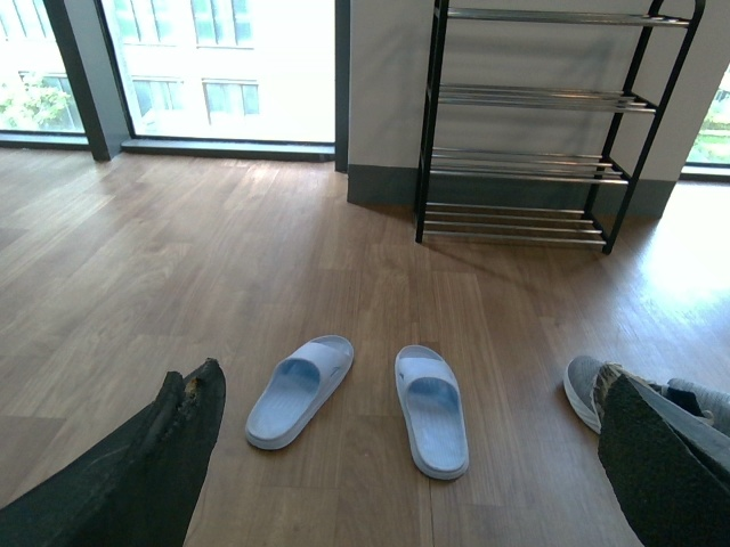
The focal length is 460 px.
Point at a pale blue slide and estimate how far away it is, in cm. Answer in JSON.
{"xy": [308, 376], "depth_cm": 72.4}
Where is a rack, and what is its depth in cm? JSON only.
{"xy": [564, 225], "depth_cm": 128.4}
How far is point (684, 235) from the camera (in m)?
1.24
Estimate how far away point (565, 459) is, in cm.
64.5
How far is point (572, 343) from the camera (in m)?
0.84
